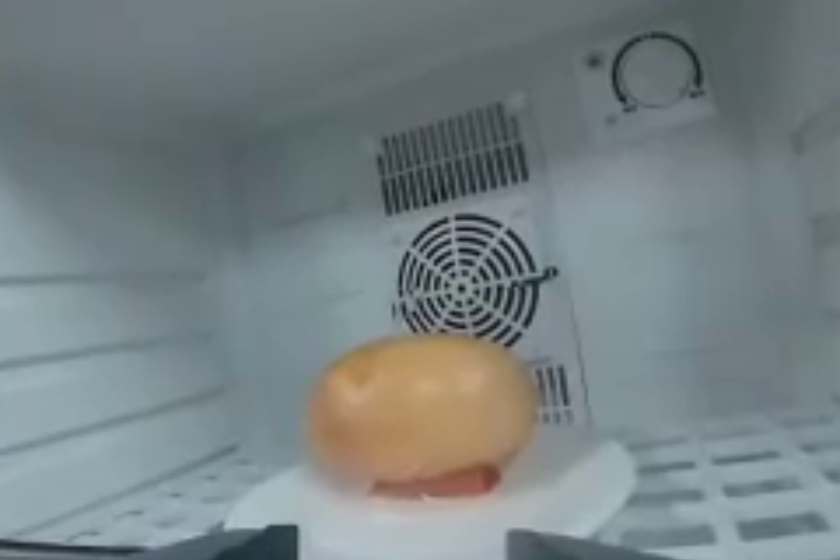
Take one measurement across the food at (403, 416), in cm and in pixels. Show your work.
Physical size ≈ 8.3 cm
Edges: (309, 416), (533, 416)
Size in the image = 533 - 309 = 224 px
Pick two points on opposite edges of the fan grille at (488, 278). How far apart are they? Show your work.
Physical size ≈ 8.1 cm
Edges: (400, 265), (542, 287)
Size in the image = √((542 - 400)² + (287 - 265)²) = 144 px
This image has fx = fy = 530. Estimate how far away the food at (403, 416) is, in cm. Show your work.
Distance from the camera = focal length · physical size / size in the image = 530 · 8.3 / 224 = 19.6 cm
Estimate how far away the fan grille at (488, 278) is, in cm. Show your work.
Distance from the camera = focal length · physical size / size in the image = 530 · 8.1 / 144 = 29.8 cm
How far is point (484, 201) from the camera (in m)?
0.286
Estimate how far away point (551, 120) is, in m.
0.270
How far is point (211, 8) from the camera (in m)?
0.211
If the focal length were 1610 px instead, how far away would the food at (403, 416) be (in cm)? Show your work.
Distance from the camera = focal length · physical size / size in the image = 1610 · 8.3 / 224 = 59.7 cm
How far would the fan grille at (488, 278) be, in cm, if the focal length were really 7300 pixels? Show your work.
Distance from the camera = focal length · physical size / size in the image = 7300 · 8.1 / 144 = 410.6 cm
